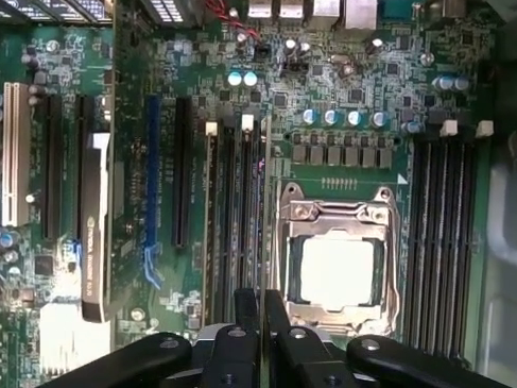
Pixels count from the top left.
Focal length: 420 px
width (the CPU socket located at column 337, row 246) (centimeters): 7.1
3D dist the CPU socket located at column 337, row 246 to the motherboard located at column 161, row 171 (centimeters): 11.6
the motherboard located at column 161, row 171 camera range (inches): 10.2
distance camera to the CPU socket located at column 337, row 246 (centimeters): 25.0
